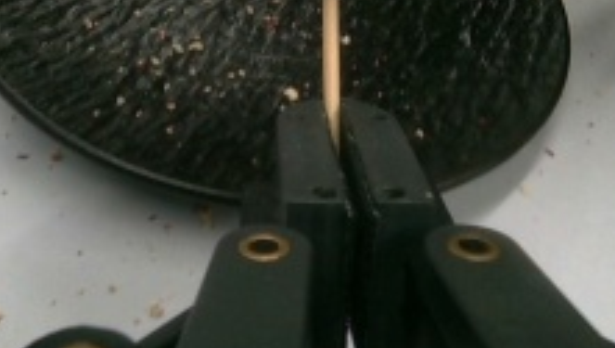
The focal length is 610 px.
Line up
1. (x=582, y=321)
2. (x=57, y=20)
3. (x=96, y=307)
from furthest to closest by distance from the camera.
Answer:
(x=57, y=20) > (x=96, y=307) > (x=582, y=321)

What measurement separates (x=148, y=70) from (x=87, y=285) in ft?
0.210

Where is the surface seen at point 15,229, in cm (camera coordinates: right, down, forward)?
(-7.6, 1.4, 15.3)

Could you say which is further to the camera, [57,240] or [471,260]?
[57,240]

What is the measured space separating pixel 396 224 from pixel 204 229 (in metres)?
0.095

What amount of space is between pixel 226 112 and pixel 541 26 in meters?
0.116

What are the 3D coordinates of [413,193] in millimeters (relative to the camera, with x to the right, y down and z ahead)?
(14, 2, 80)

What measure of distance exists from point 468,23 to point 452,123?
55mm

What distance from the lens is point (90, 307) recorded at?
146 millimetres

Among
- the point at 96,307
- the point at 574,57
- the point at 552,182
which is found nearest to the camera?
the point at 96,307

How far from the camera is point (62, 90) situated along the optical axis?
157 millimetres

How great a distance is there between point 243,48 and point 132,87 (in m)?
0.041

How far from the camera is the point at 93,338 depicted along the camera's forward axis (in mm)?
61

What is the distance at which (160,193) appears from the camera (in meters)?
0.168

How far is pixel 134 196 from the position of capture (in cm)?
16.5

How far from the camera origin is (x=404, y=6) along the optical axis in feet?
0.726

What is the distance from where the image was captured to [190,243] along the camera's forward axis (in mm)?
161

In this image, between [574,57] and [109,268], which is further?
[574,57]

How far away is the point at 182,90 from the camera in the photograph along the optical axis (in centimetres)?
17.4

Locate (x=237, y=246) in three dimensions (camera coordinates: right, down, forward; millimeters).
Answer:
(-8, 8, 73)

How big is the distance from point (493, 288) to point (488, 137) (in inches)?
4.55

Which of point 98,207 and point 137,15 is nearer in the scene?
point 98,207

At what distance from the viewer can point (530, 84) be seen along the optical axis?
19.2 cm
